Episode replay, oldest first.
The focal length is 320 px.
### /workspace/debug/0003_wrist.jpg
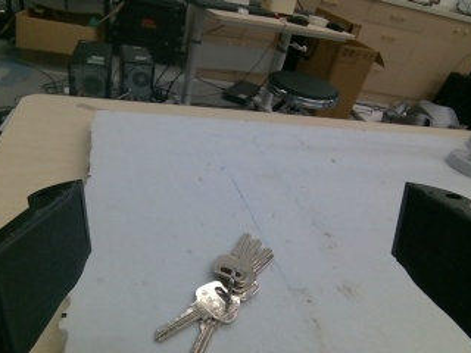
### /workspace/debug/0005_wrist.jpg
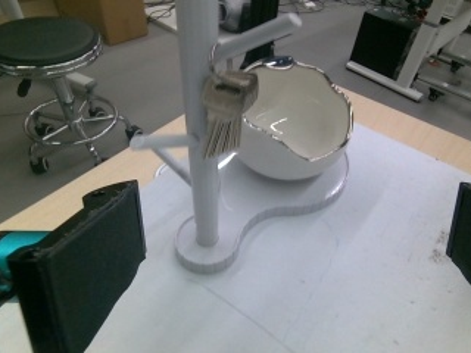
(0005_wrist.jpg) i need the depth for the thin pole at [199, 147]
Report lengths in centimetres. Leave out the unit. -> 20.2
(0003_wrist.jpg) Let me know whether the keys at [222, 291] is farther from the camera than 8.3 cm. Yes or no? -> Yes.
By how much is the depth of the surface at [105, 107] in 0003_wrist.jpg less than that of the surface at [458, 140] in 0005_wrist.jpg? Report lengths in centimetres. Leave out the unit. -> 6.8
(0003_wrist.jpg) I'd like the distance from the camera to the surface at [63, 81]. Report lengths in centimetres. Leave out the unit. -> 193.7
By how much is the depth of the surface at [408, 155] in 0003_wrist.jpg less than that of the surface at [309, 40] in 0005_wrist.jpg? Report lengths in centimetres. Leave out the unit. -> 174.8
